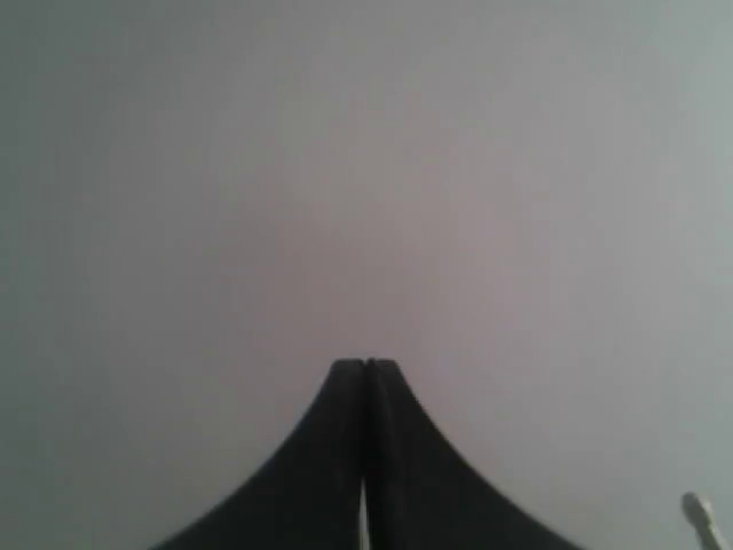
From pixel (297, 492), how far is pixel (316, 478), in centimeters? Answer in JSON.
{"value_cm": 0.4}
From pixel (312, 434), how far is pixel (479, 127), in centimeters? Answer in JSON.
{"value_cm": 51.5}
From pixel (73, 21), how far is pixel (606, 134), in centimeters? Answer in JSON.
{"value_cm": 53.6}
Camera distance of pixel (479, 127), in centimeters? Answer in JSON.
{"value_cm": 56.4}
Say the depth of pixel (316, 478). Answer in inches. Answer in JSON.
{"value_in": 2.9}
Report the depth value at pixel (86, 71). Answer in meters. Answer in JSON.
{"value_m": 0.552}
